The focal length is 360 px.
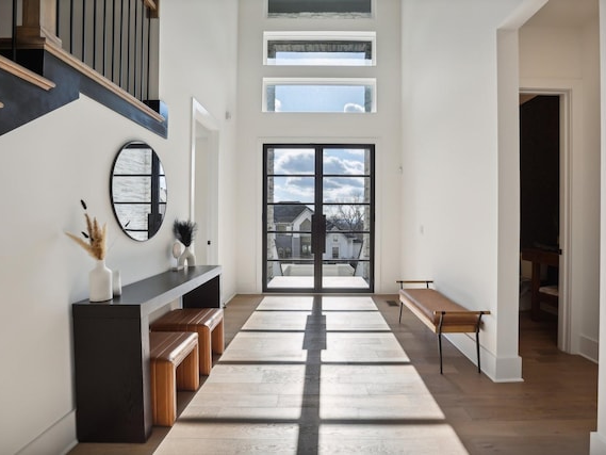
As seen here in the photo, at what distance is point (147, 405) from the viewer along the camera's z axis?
2.02m

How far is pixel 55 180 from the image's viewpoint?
6.18 feet

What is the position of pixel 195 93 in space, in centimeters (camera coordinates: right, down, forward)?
(-116, -145, 392)

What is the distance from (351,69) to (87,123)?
15.5ft

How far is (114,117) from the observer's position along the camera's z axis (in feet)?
7.95

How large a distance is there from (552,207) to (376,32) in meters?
3.90

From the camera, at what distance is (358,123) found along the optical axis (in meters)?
5.87

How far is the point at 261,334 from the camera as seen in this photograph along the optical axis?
12.6ft

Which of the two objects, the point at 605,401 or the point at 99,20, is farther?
the point at 99,20

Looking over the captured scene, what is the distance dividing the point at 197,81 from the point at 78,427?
11.0 feet

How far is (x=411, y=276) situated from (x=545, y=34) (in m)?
3.27

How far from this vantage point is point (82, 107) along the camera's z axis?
6.85ft

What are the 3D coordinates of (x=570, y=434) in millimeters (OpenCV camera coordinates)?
(1523, 1177, 1971)

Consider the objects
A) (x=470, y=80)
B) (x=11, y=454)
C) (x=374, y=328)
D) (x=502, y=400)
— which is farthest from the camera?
(x=374, y=328)

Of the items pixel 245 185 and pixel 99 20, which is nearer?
pixel 99 20

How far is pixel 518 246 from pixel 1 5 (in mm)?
3920

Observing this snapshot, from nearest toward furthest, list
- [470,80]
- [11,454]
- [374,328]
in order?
[11,454]
[470,80]
[374,328]

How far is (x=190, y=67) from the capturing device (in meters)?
3.75

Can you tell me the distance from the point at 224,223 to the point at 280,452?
12.0 ft

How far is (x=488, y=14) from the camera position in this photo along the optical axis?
2753 mm

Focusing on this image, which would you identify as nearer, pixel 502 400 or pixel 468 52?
pixel 502 400

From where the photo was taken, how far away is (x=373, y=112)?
5.89m

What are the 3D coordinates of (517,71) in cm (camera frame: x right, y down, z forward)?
(161, -117, 263)
